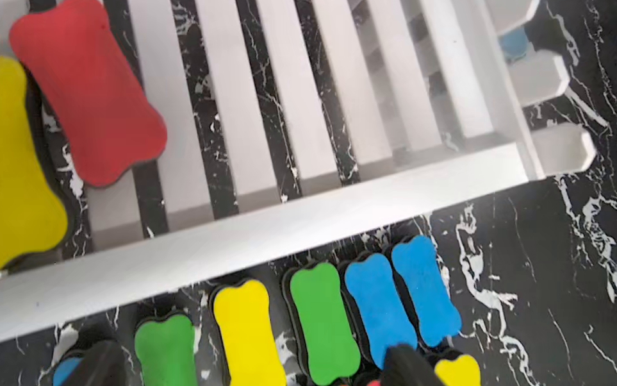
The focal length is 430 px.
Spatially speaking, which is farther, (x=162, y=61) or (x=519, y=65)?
(x=519, y=65)

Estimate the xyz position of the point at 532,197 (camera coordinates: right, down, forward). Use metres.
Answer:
(0.196, -0.001, 0.416)

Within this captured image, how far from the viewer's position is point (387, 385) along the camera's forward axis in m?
0.104

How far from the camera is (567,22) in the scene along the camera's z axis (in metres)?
0.454

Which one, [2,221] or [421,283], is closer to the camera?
[2,221]

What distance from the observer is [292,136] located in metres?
0.200

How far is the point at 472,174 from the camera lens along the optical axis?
0.723 ft

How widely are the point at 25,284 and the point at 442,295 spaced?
0.942 feet

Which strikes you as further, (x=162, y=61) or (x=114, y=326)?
(x=114, y=326)

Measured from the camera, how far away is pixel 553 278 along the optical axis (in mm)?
415

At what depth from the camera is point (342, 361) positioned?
1.048ft

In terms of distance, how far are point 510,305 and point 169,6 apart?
35.3 centimetres

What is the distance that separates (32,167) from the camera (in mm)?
144

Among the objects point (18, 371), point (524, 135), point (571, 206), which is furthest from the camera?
point (571, 206)

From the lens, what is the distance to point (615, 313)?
17.08 inches

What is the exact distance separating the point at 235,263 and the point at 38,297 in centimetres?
7.2

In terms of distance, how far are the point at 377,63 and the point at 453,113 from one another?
48 millimetres

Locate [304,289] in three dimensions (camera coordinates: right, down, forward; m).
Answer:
(-0.006, 0.060, 0.313)

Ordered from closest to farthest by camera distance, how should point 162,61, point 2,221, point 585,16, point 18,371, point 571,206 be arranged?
point 2,221 < point 162,61 < point 18,371 < point 571,206 < point 585,16

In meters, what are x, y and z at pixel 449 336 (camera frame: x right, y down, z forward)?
(0.100, 0.095, 0.352)

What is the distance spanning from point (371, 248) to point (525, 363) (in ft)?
0.517

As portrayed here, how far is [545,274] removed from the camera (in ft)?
1.353

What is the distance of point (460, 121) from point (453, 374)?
0.198 m
